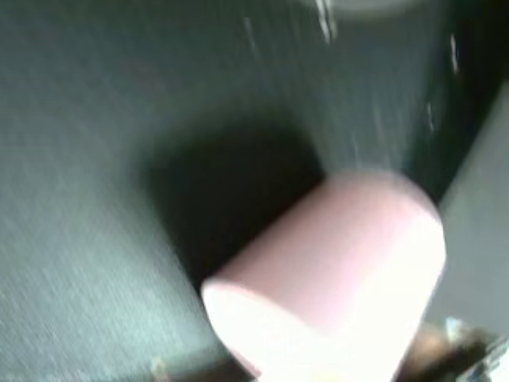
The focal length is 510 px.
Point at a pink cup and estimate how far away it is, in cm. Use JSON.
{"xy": [314, 299], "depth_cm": 17.8}
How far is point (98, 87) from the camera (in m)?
0.146
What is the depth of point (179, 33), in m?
0.157
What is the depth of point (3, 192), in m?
0.140
